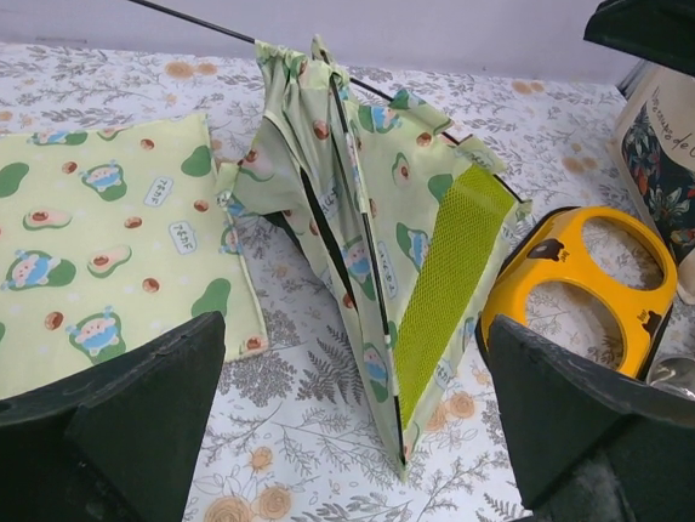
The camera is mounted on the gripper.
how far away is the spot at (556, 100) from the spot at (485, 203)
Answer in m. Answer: 0.491 m
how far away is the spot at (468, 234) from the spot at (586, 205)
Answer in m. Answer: 0.336 m
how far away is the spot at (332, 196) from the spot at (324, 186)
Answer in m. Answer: 0.011 m
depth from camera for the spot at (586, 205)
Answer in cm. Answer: 73.6 cm
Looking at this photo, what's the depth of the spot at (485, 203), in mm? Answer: 540 mm
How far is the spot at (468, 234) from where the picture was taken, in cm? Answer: 51.4 cm
